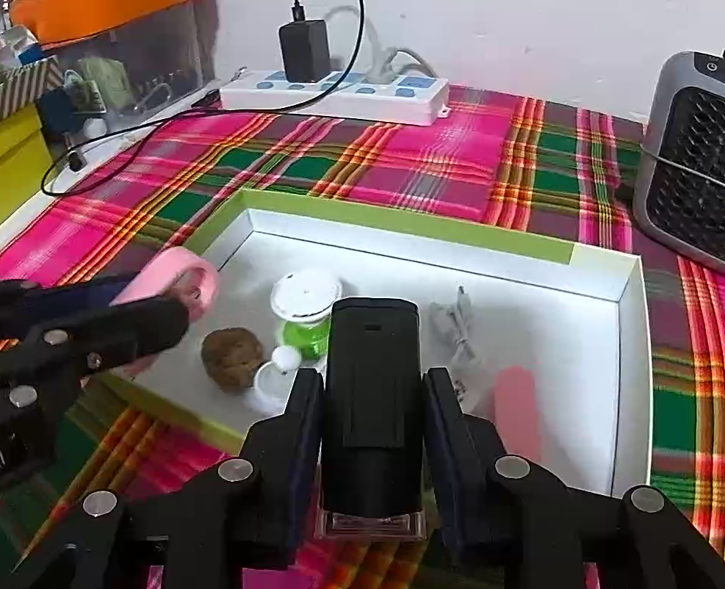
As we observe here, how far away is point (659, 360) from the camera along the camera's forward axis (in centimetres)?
20.1

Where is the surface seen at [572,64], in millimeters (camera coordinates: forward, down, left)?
(407, -248, -229)

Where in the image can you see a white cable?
[458, 335]

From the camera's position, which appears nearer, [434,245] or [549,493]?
[549,493]

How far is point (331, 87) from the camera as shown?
16.39 inches

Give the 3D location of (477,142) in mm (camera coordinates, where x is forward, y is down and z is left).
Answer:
(378, -135, -103)

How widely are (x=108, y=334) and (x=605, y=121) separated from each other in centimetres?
48.3

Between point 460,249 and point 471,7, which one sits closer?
point 460,249

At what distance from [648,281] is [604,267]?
5.6 cm

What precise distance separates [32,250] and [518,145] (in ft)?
1.460

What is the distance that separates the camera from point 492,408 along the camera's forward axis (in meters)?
0.172

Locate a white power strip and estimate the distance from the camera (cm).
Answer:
[338,100], 42.3 cm

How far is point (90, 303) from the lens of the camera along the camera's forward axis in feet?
0.456

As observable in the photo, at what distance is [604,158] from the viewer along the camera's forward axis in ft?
1.153

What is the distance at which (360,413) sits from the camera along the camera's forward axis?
0.108 meters

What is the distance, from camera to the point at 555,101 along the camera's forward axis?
44.4 centimetres

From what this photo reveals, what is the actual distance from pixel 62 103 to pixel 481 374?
622 millimetres

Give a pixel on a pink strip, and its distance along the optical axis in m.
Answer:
(513, 401), 0.170 m

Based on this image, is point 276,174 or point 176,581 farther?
point 276,174

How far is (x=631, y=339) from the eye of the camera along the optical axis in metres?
0.193
